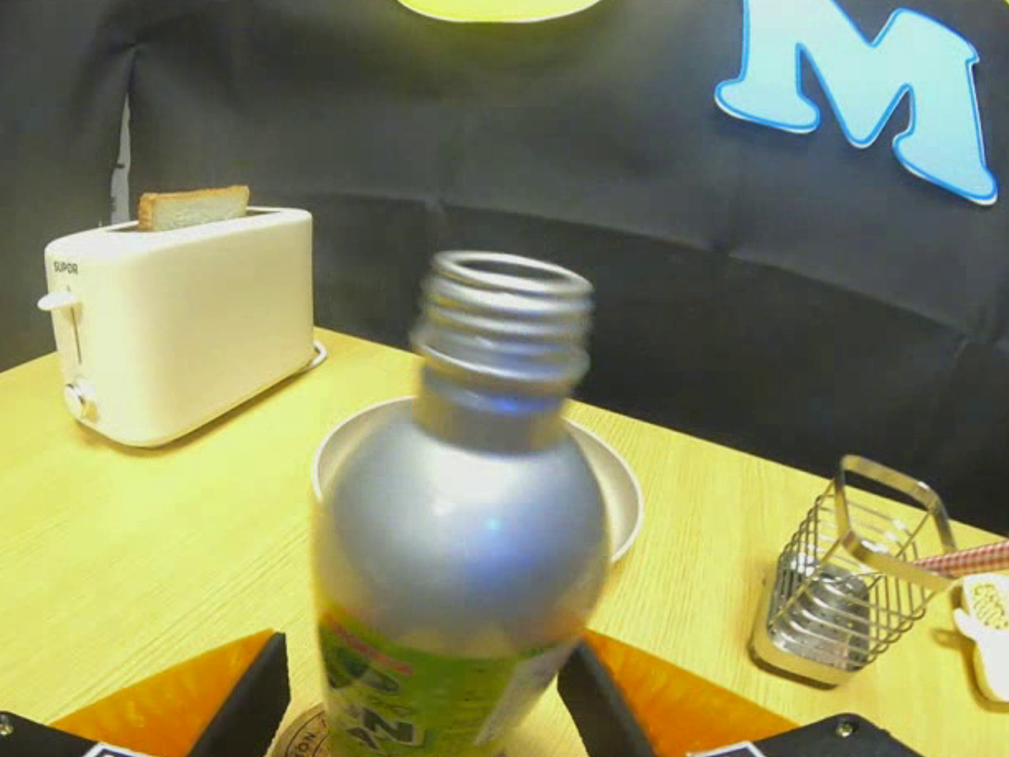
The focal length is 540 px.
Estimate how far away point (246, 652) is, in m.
0.13
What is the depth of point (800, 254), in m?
0.39
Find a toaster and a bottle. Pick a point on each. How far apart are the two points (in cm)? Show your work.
Toaster: at (182, 309), depth ≈ 35.0 cm
Bottle: at (459, 523), depth ≈ 8.2 cm
Offset in the image plane ≈ 21.5 cm
Depth offset = 35.0 − 8.2 = 26.8 cm
Straight-line distance = √(offset in the image plane² + depth offset²) = √(21.5² + 26.8²) = 34.4 cm
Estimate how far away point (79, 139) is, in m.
0.68
